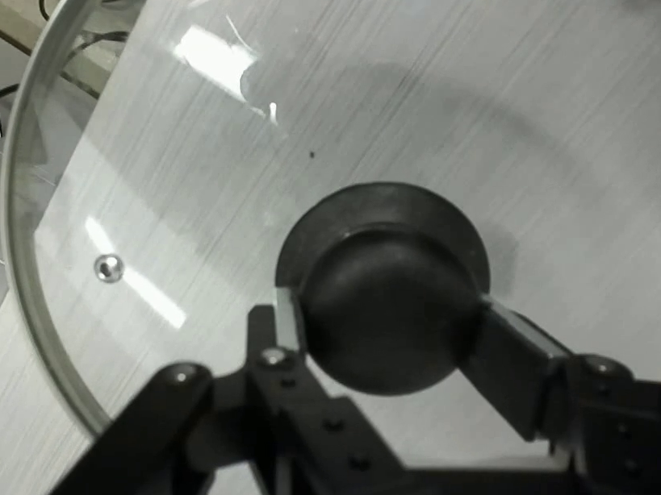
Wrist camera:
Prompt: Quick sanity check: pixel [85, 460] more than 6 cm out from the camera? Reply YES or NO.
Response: YES.

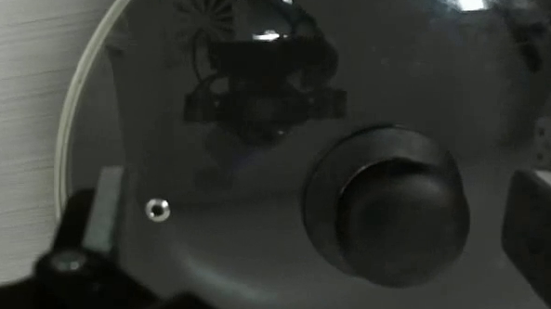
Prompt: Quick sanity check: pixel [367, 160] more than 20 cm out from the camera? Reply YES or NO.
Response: YES.

